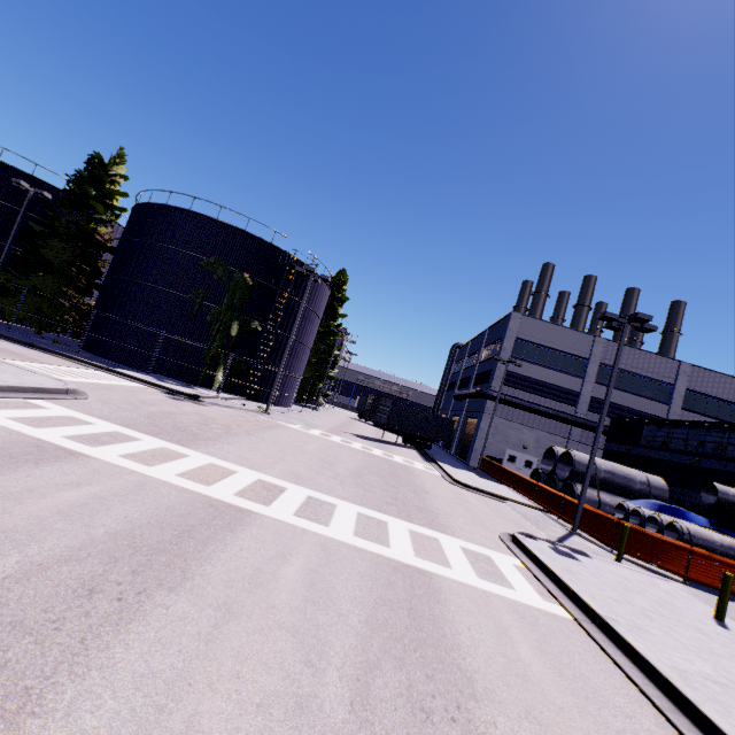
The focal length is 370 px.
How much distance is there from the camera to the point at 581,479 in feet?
70.6

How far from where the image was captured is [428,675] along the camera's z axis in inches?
171

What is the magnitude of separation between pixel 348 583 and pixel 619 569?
34.0ft

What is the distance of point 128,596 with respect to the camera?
4.07 meters

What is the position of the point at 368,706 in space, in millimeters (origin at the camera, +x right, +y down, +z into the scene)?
(6, 3342, 3619)

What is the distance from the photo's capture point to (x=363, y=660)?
424cm

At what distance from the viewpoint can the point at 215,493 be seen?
7914 mm

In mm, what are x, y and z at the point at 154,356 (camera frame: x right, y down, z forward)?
(-14021, -718, 24188)

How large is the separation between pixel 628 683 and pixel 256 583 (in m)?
5.78

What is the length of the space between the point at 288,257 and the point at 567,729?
29979mm

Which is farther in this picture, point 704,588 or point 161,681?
point 704,588

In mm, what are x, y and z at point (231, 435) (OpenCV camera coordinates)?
(-5323, 2673, 14375)

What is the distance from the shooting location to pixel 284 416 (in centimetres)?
2616

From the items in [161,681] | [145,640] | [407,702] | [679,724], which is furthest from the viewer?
[679,724]

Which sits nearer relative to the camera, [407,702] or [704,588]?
[407,702]

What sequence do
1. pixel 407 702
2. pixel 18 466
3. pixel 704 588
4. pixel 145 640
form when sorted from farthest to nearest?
pixel 704 588
pixel 18 466
pixel 407 702
pixel 145 640

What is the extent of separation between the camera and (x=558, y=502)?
61.8 ft

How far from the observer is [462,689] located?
4.28m

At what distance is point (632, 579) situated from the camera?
10742 mm

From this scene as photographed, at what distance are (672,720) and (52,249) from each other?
3849 centimetres

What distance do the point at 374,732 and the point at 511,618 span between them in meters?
4.11

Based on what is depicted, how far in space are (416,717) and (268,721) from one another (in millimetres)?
1520

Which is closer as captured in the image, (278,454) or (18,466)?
(18,466)
